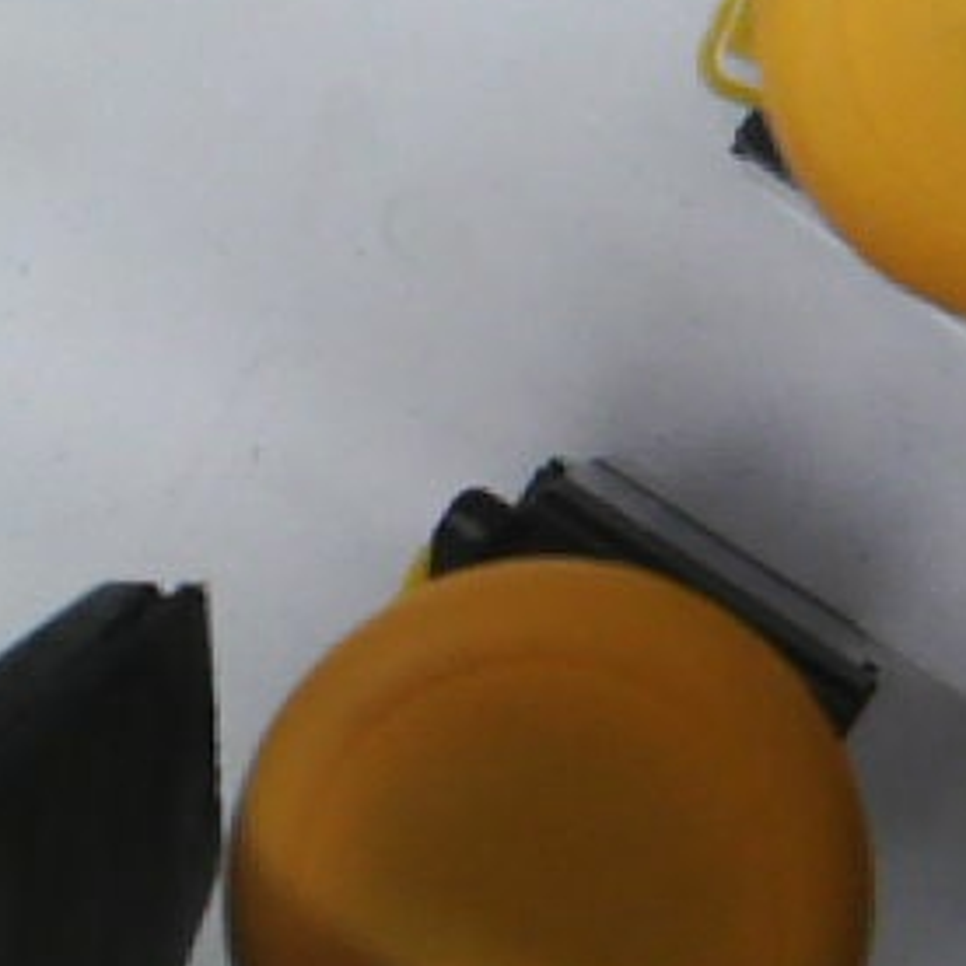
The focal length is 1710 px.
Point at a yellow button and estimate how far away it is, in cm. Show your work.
Position in the image: (554, 841)
Edges: (232, 883), (869, 883)
Apparent size = 869 - 232 = 637 px
Physical size ≈ 3.8 cm
Depth = focal length × physical size / apparent size = 1710 × 3.8 / 637 = 10.2 cm
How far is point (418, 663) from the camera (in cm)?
10.3
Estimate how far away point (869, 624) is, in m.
0.177
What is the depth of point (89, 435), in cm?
18.1
